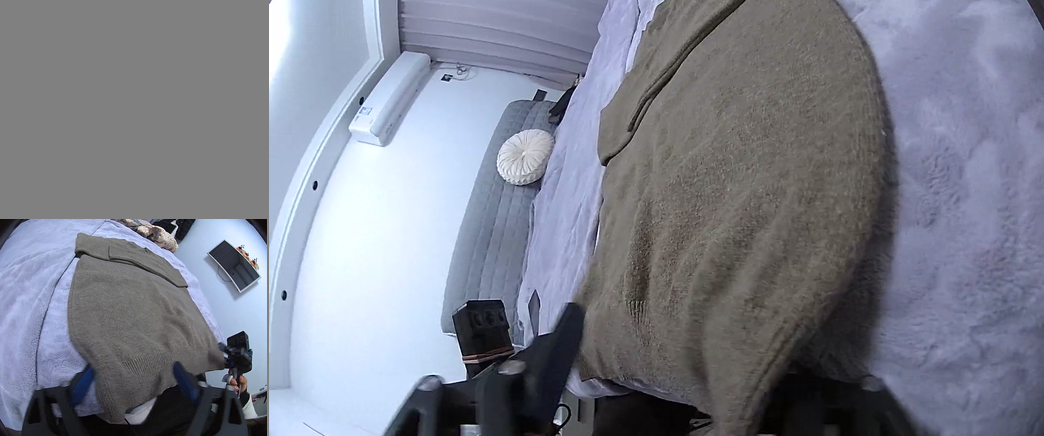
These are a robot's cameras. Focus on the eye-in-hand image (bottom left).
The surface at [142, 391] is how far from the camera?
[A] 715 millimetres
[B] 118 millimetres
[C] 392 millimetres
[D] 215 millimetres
[B] 118 millimetres
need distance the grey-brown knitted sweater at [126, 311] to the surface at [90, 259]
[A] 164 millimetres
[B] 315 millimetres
[A] 164 millimetres
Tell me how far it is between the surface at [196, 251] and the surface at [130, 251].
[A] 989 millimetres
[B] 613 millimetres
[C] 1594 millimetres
[C] 1594 millimetres
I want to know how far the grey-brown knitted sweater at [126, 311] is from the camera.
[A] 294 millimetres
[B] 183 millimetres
[B] 183 millimetres
